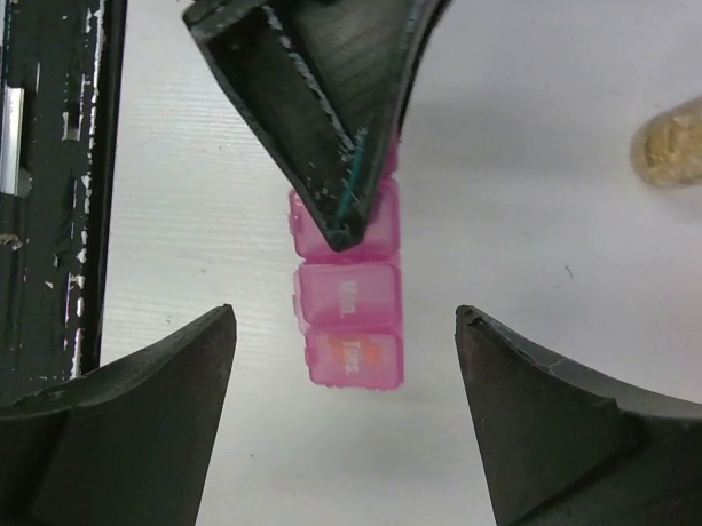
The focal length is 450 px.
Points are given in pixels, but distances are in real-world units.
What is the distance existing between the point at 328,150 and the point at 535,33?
0.751 ft

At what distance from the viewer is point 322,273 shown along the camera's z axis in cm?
16.7

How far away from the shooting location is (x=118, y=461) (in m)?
0.075

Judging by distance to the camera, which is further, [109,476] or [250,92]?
[250,92]

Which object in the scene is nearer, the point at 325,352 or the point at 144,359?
the point at 144,359

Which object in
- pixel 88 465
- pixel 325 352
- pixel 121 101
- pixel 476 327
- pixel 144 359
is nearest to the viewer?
pixel 88 465

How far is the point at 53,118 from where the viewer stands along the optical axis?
291mm

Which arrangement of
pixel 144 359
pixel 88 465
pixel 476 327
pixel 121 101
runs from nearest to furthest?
pixel 88 465, pixel 144 359, pixel 476 327, pixel 121 101

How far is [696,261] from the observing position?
0.295m

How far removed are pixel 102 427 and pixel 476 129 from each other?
0.279 metres

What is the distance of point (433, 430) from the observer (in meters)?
0.295

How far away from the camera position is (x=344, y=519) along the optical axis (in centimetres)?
29.6

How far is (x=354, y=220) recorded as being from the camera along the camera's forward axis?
0.151m

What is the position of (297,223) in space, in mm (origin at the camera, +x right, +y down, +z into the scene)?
(-20, -14, 164)

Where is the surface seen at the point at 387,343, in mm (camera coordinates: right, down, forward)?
(14, 31, 173)

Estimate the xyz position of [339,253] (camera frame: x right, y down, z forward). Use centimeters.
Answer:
(-0.4, -0.4, 16.3)

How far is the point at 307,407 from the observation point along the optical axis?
0.968 feet

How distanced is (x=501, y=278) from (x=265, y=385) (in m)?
0.171

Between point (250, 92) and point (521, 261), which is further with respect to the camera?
point (521, 261)

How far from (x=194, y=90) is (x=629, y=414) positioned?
0.303 meters

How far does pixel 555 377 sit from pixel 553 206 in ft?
0.774

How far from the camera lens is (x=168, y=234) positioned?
0.294 meters

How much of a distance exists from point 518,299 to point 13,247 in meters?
0.334
